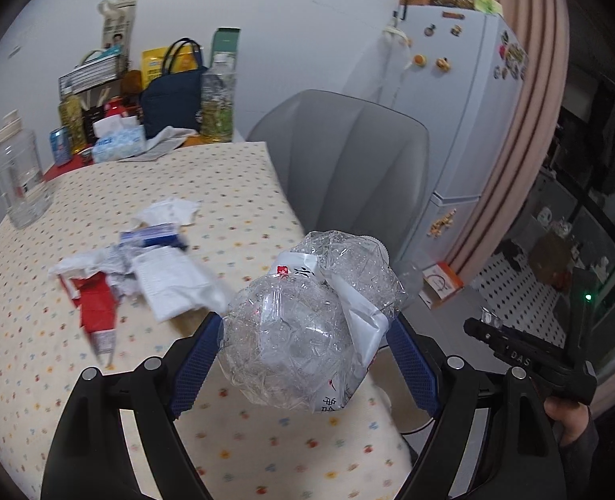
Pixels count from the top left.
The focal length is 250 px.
Could you estimate how far pixel 169,219 is from the camera?
0.286 m.
Could you estimate how far the blue wrapper located at 151,235 is from the camera?
0.212 m.
Could you estimate how far the red carton located at 95,309 is from the camera?
0.172 m.
Could you estimate how far the white fridge located at 463,93 is from the camera?
0.634 m.
